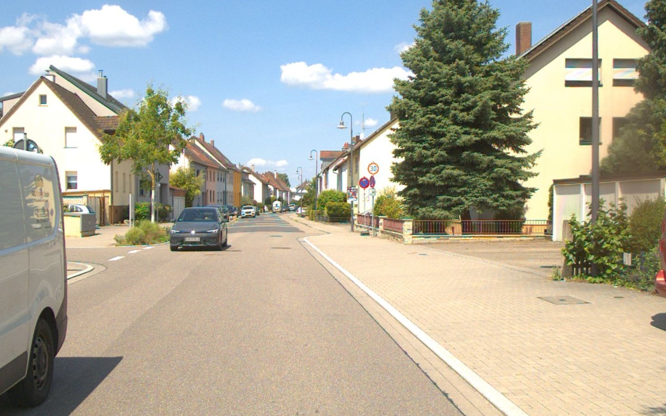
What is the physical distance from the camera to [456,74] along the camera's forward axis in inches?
1224

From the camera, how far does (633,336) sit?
8617mm

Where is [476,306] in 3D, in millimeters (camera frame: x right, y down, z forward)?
(2176, 1429, 11335)

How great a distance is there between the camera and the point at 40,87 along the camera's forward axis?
52.5m

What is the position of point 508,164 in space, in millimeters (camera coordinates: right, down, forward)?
(7256, -1691, 31004)

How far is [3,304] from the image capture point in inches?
191

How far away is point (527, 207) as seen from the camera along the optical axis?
37170 mm

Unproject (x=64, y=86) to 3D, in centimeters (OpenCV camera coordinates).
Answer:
(-2220, -960, 6101)

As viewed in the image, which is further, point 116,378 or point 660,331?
point 660,331

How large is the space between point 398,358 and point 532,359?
4.41 ft

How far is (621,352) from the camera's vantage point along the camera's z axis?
25.3ft

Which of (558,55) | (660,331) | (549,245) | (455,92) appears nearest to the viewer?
(660,331)

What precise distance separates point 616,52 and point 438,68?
11298mm

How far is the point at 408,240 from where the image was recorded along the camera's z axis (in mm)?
30448

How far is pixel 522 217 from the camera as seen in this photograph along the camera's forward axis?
3711cm

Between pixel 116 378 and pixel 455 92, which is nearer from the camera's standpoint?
pixel 116 378

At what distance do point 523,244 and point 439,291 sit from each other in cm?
1571

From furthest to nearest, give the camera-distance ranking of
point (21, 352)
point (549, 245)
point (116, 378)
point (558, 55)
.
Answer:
point (558, 55) → point (549, 245) → point (116, 378) → point (21, 352)

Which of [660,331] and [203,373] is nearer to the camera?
[203,373]

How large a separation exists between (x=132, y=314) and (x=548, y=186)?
98.1 feet

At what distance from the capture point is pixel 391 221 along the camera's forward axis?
3446cm

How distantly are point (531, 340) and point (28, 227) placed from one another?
565 cm

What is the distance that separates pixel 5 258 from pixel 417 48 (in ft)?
92.2
